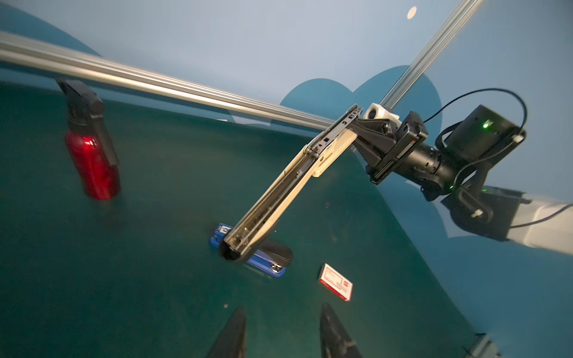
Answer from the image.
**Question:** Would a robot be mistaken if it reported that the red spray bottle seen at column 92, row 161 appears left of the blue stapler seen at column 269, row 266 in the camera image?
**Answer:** no

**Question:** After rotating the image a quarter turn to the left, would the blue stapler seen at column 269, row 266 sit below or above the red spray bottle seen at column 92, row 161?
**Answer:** above

